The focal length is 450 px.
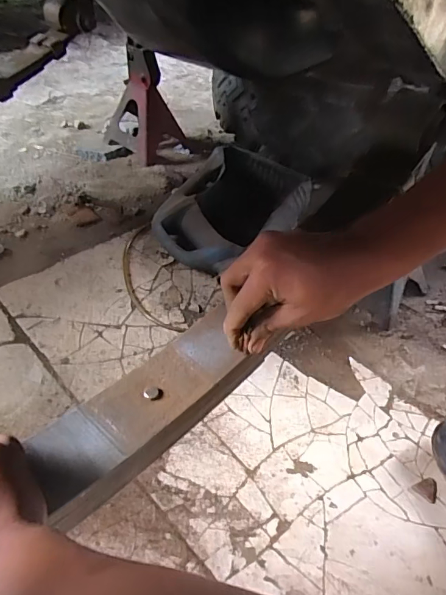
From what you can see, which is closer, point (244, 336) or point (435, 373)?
point (244, 336)

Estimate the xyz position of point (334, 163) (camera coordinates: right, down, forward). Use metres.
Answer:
(0.272, -0.327, 1.108)

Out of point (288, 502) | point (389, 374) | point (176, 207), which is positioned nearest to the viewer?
point (288, 502)

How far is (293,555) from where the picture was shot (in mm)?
524

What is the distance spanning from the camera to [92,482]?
310mm

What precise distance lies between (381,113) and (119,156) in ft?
2.58

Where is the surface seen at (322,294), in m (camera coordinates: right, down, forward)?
(0.078, -0.003, 0.357)

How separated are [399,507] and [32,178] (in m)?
0.97

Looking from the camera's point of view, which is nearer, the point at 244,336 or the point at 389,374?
the point at 244,336

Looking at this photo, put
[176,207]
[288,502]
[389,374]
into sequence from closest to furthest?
[288,502] → [389,374] → [176,207]

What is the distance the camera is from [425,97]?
531 mm

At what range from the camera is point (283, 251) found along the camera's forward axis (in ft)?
1.18

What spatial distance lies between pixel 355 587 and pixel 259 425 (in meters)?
0.22

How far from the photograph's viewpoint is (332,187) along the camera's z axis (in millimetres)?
1147

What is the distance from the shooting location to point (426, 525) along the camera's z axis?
0.56 m

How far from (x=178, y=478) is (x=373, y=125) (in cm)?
49.9

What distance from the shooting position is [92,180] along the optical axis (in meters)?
1.04

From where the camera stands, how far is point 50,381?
2.174 ft

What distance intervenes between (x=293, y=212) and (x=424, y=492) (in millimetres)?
527

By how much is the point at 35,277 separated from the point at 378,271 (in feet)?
2.12

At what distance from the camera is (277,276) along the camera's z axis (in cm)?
35.3

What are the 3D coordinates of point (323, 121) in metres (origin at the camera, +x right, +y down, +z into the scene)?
(0.227, -0.400, 1.029)

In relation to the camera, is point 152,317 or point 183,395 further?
point 152,317
